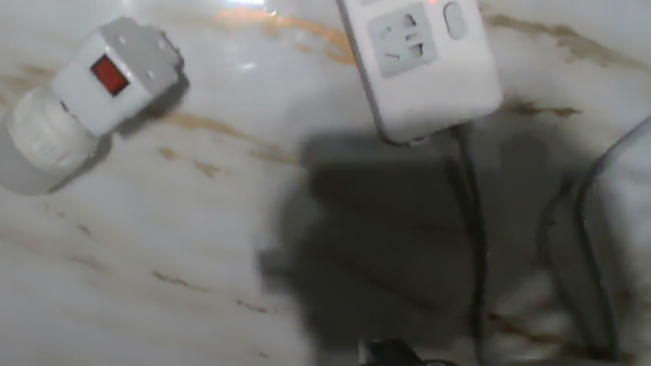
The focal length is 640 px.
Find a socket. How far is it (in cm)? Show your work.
Position in the image: (399, 30)
Edge pixels: (393, 12), (412, 68)
Span in pixels = √((412 - 393)² + (68 - 12)²) = 59 px
Physical span ≈ 3.3 cm
Depth = focal length × physical span / span in pixels = 640 × 3.3 / 59 = 35.8 cm
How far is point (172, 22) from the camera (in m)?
0.39
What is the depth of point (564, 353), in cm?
45.1
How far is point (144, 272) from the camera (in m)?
0.43
